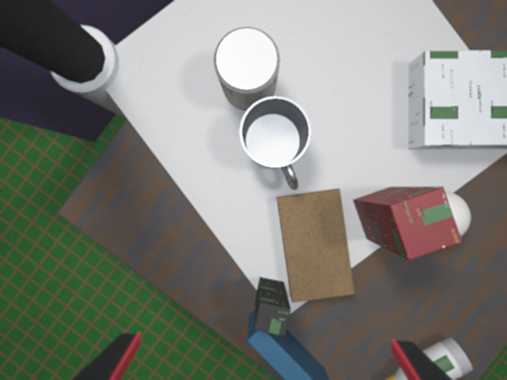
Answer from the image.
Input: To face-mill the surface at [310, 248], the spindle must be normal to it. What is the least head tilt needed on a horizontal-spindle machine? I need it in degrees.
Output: ~90°.
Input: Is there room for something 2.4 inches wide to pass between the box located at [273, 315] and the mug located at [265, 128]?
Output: Yes.
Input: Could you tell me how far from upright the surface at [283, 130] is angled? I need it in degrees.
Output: ~90°.
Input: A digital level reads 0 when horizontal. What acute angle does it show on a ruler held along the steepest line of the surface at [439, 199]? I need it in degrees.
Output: ~0°.
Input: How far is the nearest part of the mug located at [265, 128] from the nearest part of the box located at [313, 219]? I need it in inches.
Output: ~0.5 inches.
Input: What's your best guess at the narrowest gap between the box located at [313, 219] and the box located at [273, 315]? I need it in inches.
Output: ~0.2 inches.
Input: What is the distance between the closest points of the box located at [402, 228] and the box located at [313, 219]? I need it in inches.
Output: ~0.8 inches.
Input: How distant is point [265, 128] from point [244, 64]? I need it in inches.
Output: ~4.8 inches.
